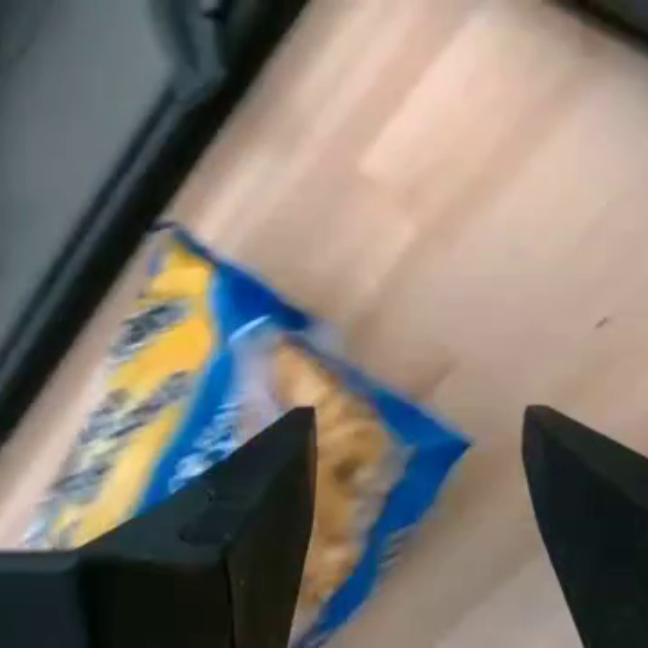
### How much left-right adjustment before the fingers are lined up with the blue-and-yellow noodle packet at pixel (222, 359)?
It's 2.0 inches left.

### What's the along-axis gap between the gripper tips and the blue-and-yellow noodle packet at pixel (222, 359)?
Still 1.8 inches.

